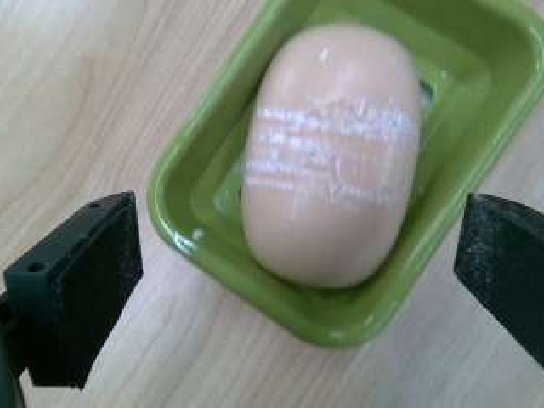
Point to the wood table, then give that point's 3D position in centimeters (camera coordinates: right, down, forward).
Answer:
(2, 102), at (-12.7, -4.8, 16.8)

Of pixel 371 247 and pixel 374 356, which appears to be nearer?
pixel 371 247

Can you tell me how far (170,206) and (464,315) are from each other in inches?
4.85

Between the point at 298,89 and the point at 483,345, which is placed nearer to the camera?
the point at 298,89

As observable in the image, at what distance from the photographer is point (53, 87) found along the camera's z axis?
16.7cm

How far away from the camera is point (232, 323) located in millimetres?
156

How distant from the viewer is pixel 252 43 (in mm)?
125

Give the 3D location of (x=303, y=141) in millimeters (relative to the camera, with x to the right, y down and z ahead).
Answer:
(10, -20, 119)

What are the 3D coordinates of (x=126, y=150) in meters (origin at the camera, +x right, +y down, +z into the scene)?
(-0.065, -0.024, 0.164)

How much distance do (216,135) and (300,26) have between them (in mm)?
53

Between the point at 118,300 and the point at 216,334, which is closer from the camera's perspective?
the point at 118,300

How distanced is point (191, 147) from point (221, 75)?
0.027 metres

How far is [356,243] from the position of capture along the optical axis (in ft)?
0.389

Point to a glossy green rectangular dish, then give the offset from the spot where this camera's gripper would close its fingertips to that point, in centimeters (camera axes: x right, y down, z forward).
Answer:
(189, 162), offset (-3.6, -1.7, 2.0)

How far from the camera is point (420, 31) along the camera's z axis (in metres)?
0.147

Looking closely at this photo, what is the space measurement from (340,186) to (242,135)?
0.052 meters

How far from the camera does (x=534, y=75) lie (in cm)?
12.4

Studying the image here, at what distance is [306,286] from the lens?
13.6 centimetres

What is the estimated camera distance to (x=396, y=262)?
0.125 meters
